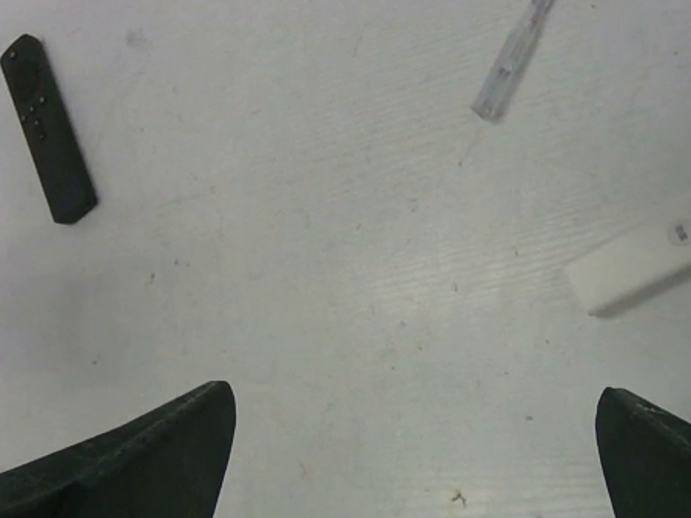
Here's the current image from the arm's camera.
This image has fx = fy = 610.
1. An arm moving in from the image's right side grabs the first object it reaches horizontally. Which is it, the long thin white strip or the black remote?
the long thin white strip
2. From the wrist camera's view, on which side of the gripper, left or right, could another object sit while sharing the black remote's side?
left
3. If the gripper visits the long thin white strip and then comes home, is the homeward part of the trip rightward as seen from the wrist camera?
no
